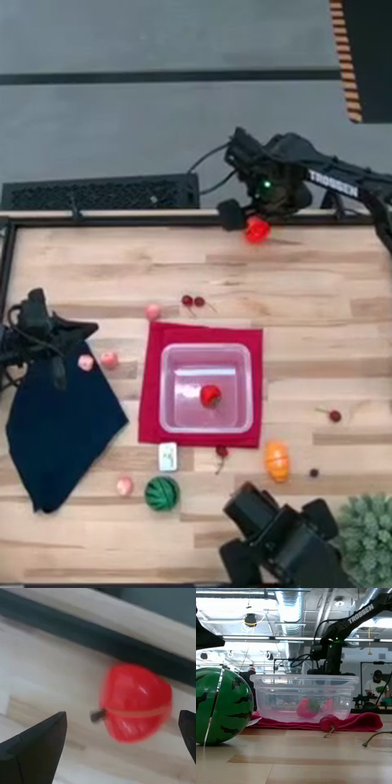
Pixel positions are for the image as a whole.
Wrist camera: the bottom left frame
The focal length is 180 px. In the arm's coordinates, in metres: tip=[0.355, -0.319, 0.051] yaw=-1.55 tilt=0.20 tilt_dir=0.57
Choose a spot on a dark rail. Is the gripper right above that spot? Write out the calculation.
Dark rail: at (111, 642)
Going straight down, the gripper lands at: (123, 713)
Gap right in the image ≈ -0.012 m
Gap up in the image ≈ 0.047 m
Image right, in the arm's axes = (cos(yaw), sin(yaw)) = (cos(-1.55), sin(-1.55)) = (0.021, -1.000)
Image up, in the arm's axes = (-sin(yaw), cos(yaw)) = (1.000, 0.021)
Move = gap right × image right + gap up × image up = -0.012 × (0.021, -1.000) + 0.047 × (1.000, 0.021) = (0.047, 0.013) m
Target = tip + move = (0.355, -0.319) + (0.047, 0.013) = (0.402, -0.306) m
Distance to move = √(0.047² + 0.013²) = 0.049 m
Lined up (within 0.02 m)? 0.049 ≥ 0.02, so no
